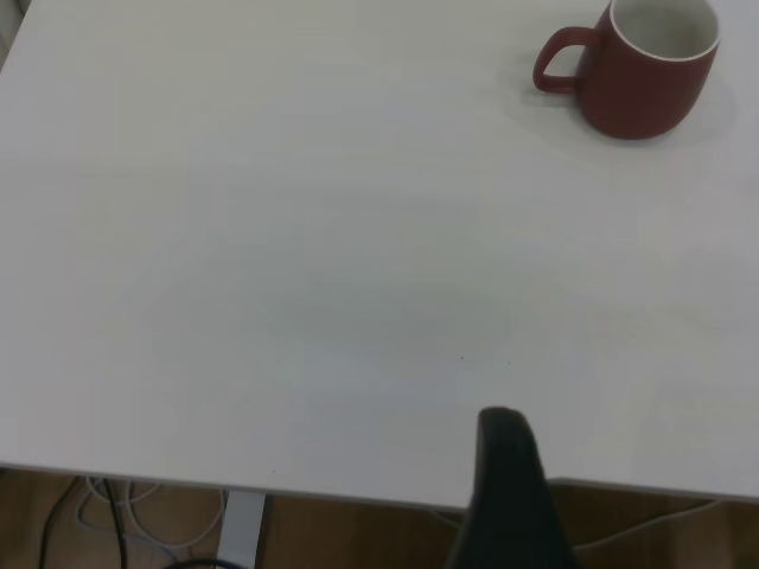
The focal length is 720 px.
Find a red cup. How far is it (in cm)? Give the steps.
Position in the image: (657, 91)
Opposite edges: (534, 69), (709, 69)
Size in the image = 709 − 534 = 175 px
Physical size ≈ 12.1 cm
Depth = focal length × physical size ÷ size in the image = 720 × 12.1 ÷ 175 = 49.8 cm
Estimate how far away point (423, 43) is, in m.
0.59
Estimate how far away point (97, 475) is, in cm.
44.5
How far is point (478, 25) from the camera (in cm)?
59.9
